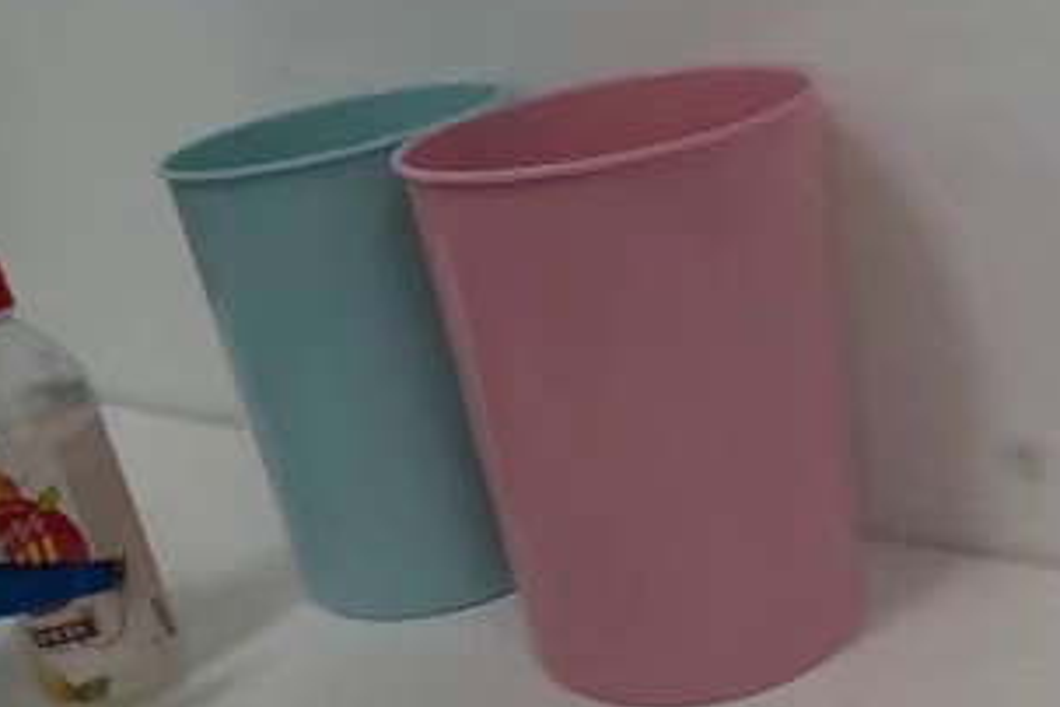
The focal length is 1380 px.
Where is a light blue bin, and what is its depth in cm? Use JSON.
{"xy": [351, 351], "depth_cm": 59.0}
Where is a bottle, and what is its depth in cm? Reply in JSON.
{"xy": [50, 509], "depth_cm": 58.6}
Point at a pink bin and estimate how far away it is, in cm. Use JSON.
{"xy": [659, 390], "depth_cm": 48.5}
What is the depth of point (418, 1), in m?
0.672
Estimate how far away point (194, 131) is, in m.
0.815
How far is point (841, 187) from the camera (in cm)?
57.6
